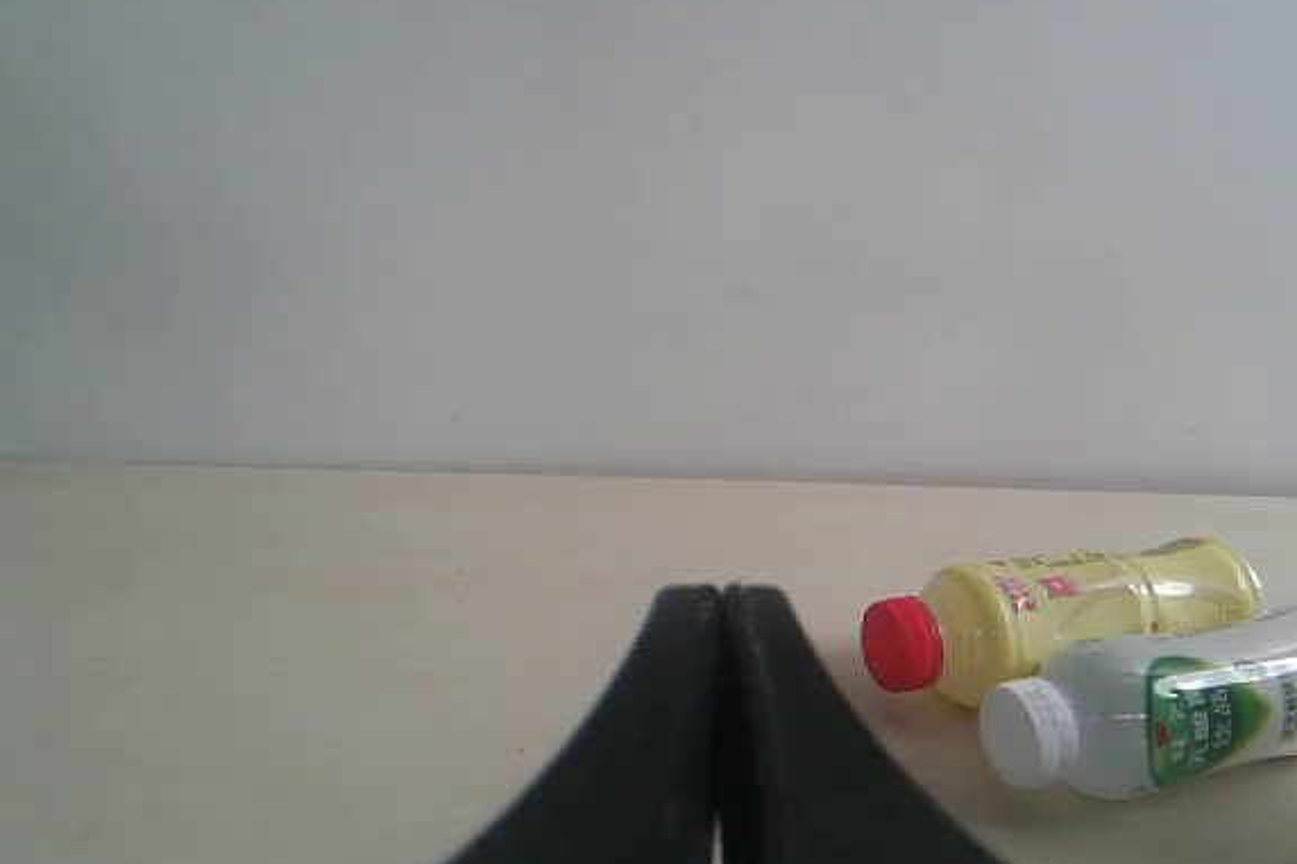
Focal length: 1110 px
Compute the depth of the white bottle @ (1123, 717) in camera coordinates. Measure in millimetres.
436 mm
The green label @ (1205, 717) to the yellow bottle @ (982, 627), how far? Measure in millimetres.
92 mm
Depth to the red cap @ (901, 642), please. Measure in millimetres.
491 mm
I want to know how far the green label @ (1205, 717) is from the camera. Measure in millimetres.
446 mm
